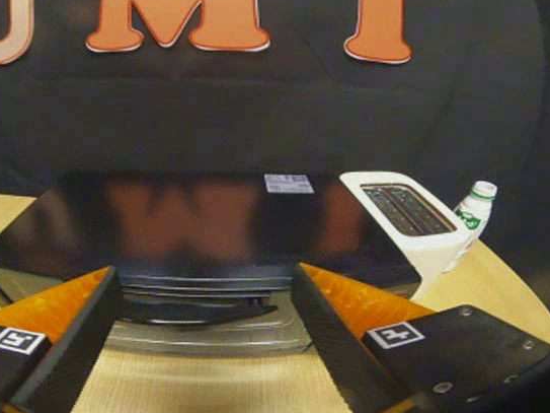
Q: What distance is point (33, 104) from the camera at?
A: 556 mm
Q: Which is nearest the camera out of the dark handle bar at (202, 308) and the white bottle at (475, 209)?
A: The dark handle bar
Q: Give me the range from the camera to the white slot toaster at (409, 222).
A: 393 mm
